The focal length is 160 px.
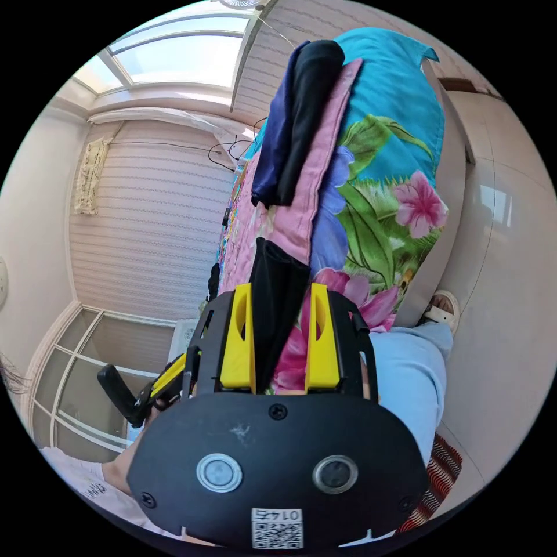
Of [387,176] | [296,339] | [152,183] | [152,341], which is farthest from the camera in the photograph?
[152,341]

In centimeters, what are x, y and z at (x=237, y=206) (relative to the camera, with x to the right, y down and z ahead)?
(-29.2, -52.3, 100.9)

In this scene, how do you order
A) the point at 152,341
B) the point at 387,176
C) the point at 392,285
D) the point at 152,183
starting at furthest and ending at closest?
the point at 152,341, the point at 152,183, the point at 392,285, the point at 387,176

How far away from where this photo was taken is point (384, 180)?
12.8 centimetres

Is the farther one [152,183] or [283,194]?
[152,183]

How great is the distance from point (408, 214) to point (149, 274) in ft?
8.55

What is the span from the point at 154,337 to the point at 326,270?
2936 millimetres

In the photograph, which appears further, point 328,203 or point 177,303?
point 177,303

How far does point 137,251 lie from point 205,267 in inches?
39.80

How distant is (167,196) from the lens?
1.53m

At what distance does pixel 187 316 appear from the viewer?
2.37m

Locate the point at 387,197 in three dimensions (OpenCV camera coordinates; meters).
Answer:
(0.111, -0.089, 0.132)

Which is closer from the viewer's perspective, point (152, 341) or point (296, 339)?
point (296, 339)

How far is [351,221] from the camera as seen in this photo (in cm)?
15.4

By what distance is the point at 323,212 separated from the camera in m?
0.17

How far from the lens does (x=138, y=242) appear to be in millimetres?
1608

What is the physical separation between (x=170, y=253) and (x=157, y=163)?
3.849ft

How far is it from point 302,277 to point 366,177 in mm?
134

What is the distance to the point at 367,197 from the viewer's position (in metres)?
0.14

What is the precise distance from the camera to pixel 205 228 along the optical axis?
189.7cm

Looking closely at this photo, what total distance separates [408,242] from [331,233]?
8.9 cm

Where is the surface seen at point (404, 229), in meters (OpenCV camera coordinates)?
(0.132, -0.058, 0.138)

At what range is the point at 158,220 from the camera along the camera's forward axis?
1605 millimetres
